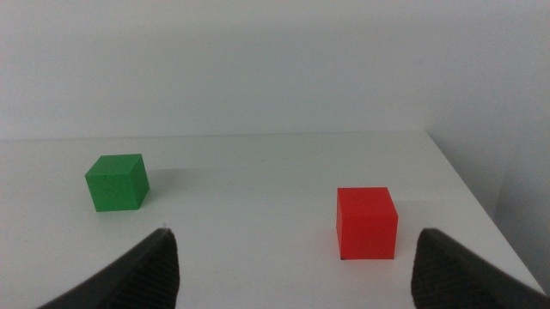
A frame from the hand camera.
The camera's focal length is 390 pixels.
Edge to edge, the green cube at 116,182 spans 6.8 cm.
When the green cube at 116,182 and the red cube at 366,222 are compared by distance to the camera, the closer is the red cube.
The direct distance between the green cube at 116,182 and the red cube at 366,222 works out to 28.4 cm.
